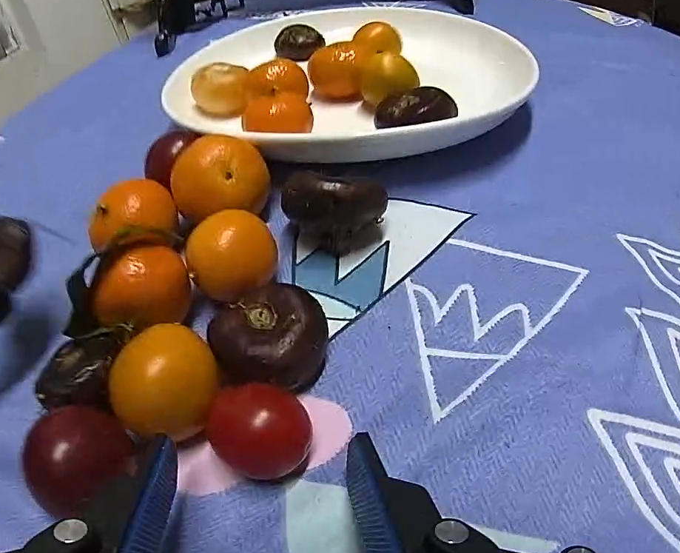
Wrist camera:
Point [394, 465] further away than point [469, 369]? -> no
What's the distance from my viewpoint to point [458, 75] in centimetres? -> 31.3 centimeters
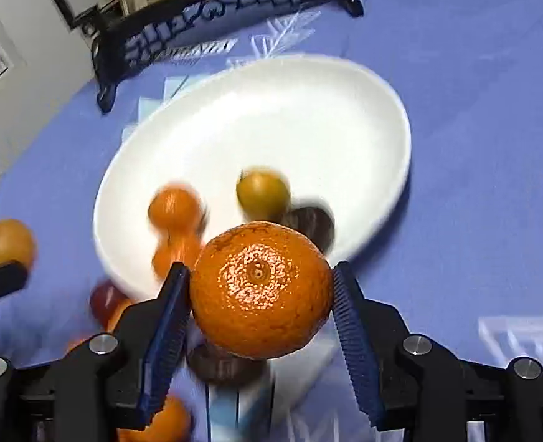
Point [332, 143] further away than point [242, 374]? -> yes
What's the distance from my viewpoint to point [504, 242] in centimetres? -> 21.1 centimeters
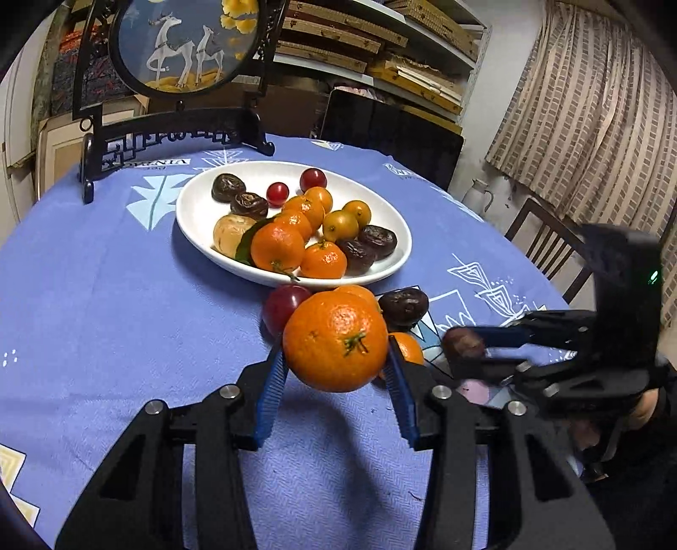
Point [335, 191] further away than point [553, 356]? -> yes
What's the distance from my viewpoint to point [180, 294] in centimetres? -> 17.8 centimeters
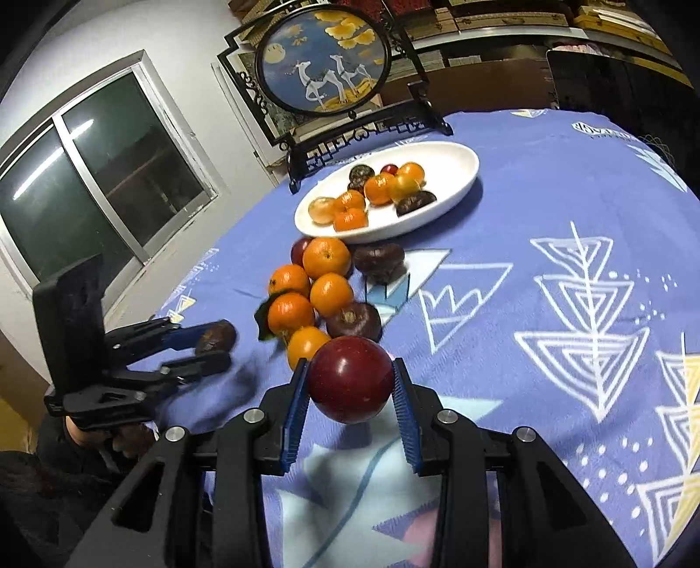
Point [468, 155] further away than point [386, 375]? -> yes
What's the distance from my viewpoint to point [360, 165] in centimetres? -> 40.6 centimeters
